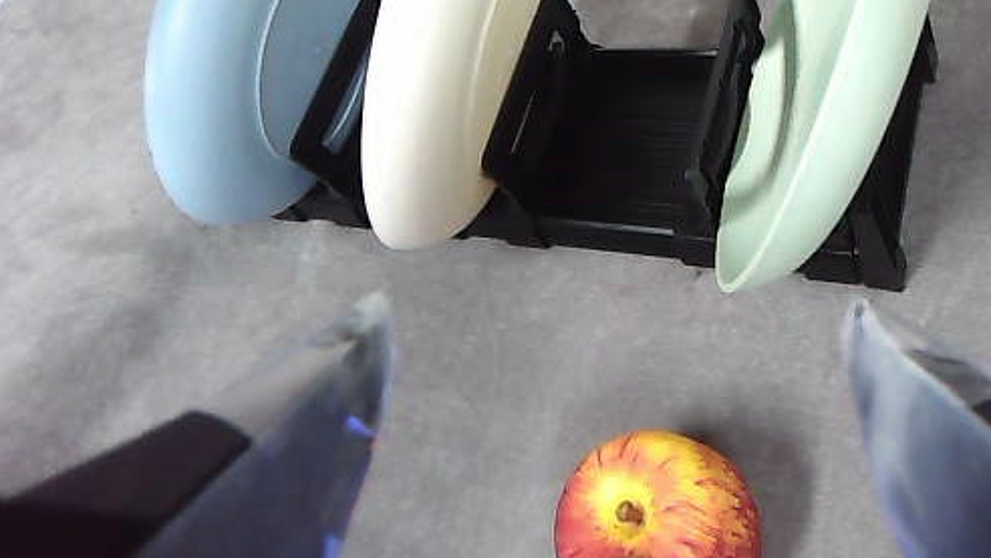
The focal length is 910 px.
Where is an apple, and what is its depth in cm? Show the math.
Pixel: (657, 514)
Edge pixels: (561, 496), (759, 541)
Span in pixels = √((759 − 561)² + (541 − 496)²) = 203 px
Real span ≈ 7.4 cm
Distance = focal length × real span ÷ span in pixels = 910 × 7.4 ÷ 203 = 33.2 cm
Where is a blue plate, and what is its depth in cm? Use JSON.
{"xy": [254, 57], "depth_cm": 41.6}
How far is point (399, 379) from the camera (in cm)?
46.2
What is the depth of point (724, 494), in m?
0.322
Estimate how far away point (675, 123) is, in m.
0.476
